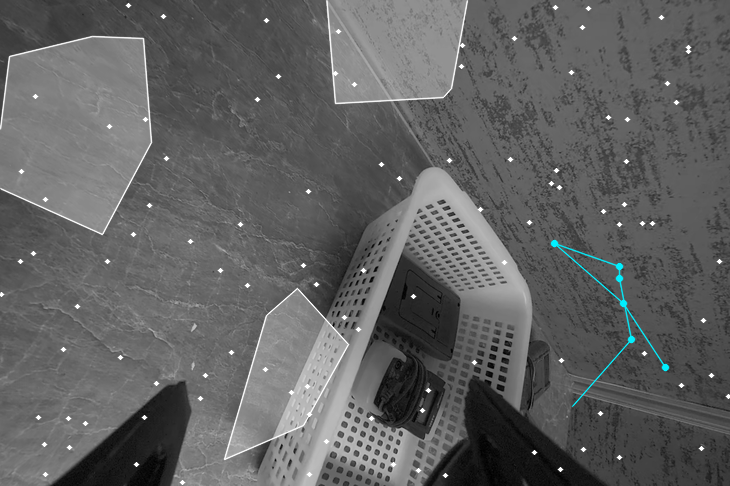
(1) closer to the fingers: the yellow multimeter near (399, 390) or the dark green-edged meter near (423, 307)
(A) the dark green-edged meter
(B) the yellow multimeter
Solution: B
